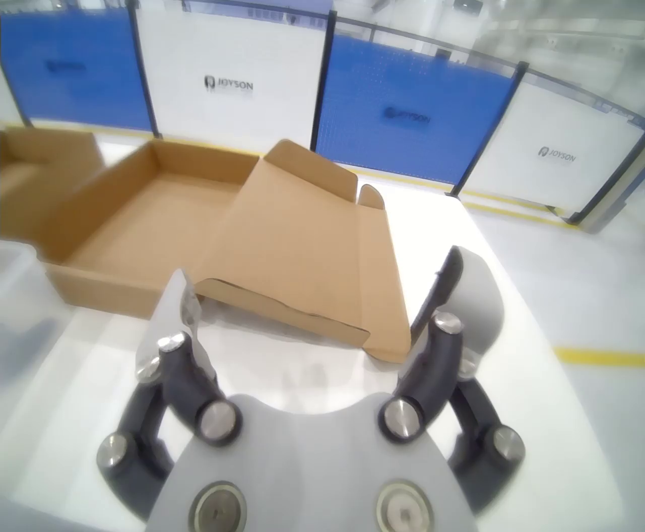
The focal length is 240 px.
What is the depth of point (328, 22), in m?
1.63
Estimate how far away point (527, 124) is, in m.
2.01
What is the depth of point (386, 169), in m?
2.38
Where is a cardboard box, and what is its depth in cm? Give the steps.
Pixel: (274, 237)
Edges: (63, 202), (395, 260)
Size in pixels = √((395 - 63)² + (260 - 202)²) = 337 px
Real size ≈ 48.6 cm
Distance from the camera = focal length × real size / size in pixels = 240 × 48.6 / 337 = 34.6 cm
